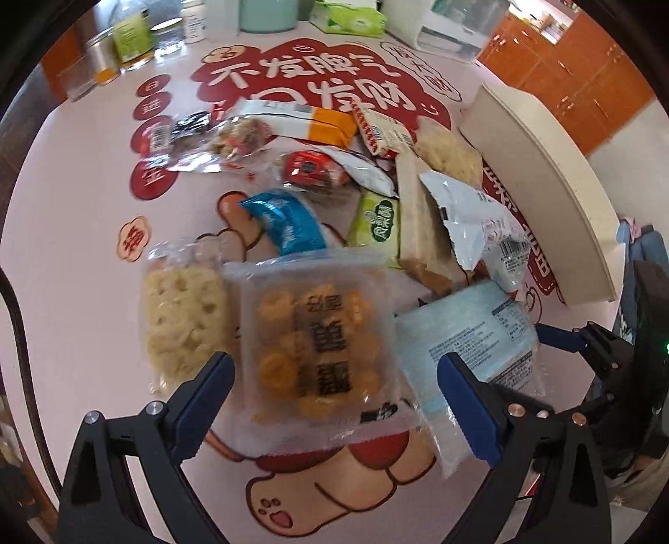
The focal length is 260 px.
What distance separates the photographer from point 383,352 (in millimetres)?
140

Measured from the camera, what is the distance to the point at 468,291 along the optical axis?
0.182 metres

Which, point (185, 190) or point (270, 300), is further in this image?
point (185, 190)

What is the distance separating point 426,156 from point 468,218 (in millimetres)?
89

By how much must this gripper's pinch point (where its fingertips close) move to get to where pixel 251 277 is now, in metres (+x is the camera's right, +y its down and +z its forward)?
(-0.043, -0.038, 0.003)

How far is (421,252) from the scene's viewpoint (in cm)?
17.0

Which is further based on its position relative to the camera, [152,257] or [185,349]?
[152,257]

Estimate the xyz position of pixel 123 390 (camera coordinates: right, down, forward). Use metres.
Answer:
(-0.152, 0.078, 0.128)

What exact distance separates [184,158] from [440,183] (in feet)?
0.714

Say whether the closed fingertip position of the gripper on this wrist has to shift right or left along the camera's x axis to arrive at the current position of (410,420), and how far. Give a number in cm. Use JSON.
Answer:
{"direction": "right", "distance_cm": 4.7}

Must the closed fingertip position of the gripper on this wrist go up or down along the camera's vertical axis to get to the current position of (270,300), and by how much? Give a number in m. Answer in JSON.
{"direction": "up", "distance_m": 0.026}

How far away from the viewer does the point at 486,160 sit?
0.858 feet

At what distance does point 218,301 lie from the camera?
0.135 m

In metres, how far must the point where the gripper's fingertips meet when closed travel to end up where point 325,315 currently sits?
0.019

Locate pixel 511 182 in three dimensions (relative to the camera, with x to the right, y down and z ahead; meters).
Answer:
(0.222, -0.125, 0.245)

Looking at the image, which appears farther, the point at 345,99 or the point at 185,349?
the point at 345,99

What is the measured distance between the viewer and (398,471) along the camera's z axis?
0.496ft

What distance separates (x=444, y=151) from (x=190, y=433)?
27.7 cm

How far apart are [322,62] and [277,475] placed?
1.540 feet

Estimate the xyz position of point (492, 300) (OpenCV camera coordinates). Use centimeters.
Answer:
(12.8, 1.4, 17.7)

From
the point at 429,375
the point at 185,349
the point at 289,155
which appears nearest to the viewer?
the point at 185,349

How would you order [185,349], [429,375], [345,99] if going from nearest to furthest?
1. [185,349]
2. [429,375]
3. [345,99]

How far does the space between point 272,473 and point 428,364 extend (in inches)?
5.10

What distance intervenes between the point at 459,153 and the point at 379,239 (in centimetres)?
14.3

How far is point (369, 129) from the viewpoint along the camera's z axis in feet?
0.658

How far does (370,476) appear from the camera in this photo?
0.147 meters

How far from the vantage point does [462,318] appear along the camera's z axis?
0.559 ft
